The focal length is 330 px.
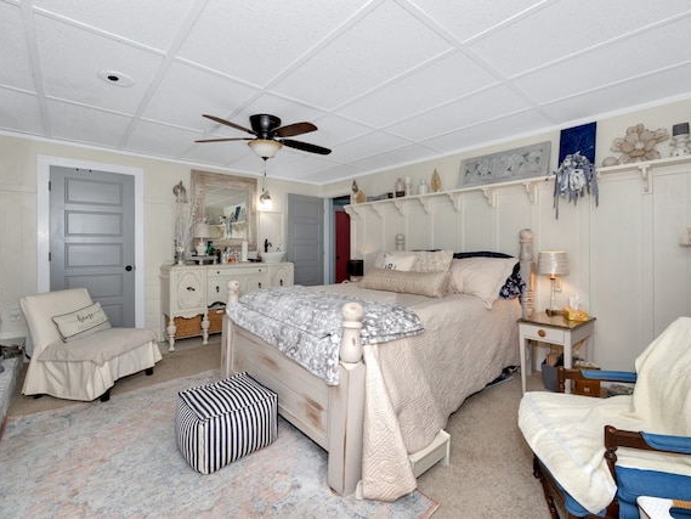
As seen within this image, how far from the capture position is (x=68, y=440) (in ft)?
7.20

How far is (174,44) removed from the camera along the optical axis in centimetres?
199

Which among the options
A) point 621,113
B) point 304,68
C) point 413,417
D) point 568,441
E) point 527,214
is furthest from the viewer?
point 527,214

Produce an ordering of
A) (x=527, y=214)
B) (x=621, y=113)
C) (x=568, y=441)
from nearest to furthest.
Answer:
(x=568, y=441) → (x=621, y=113) → (x=527, y=214)

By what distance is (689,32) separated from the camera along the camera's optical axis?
5.82 ft

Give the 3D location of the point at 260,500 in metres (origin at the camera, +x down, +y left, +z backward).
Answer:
(1.19, 0.42, -1.66)

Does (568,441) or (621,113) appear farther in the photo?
(621,113)

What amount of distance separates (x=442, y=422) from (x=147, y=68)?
2937 mm

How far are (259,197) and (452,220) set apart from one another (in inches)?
119

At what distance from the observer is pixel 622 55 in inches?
78.4

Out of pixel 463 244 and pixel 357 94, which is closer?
pixel 357 94

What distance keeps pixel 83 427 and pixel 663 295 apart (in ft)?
14.5

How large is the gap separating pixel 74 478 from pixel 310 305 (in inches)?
60.9

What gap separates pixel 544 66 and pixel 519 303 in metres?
2.00

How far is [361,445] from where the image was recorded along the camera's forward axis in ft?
5.41

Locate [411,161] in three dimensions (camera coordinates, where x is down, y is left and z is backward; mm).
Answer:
(-1317, -884, -4435)

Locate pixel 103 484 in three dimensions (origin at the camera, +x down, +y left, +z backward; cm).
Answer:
(118, 127, -179)

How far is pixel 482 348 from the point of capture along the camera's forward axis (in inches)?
103

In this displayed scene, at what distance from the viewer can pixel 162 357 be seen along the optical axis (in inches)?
141

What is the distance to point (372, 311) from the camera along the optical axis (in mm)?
1908

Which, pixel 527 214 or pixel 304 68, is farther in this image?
pixel 527 214

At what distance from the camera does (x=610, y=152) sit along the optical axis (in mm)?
2833

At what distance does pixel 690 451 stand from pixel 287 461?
181cm
